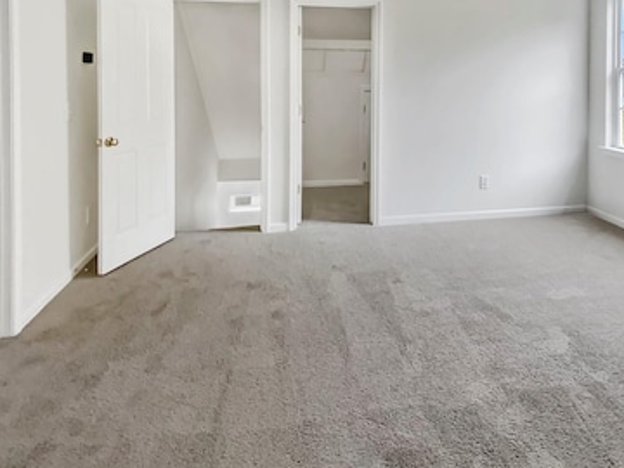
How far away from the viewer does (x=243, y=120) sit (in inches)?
265

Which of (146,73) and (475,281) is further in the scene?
(146,73)

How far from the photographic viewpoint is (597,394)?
2.50 meters

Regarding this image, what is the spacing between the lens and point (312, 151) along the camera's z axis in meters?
8.16

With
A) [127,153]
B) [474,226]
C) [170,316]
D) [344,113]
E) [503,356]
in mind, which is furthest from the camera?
[344,113]

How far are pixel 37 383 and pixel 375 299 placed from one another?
1.85m

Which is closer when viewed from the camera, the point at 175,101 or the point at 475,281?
the point at 475,281

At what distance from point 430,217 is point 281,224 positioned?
4.53 feet

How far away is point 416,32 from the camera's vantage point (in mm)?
5443

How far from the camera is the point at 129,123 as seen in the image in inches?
179

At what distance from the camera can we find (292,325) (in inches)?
133

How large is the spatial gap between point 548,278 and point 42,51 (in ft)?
11.2

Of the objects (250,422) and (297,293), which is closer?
(250,422)

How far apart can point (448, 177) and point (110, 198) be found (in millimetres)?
2969

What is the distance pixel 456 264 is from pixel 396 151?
1.53 m

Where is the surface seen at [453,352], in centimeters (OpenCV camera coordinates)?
(68, 57, 296)

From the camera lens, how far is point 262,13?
5.23 metres

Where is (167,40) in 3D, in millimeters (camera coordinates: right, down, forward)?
(-1145, -1547, 5037)

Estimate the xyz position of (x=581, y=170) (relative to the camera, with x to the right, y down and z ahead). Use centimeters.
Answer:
(264, -62, 590)

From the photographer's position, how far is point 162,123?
502cm

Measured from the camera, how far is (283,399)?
2569mm

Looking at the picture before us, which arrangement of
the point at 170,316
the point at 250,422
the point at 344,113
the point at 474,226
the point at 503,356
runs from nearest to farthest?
the point at 250,422
the point at 503,356
the point at 170,316
the point at 474,226
the point at 344,113

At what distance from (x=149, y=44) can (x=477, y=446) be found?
3.85 m
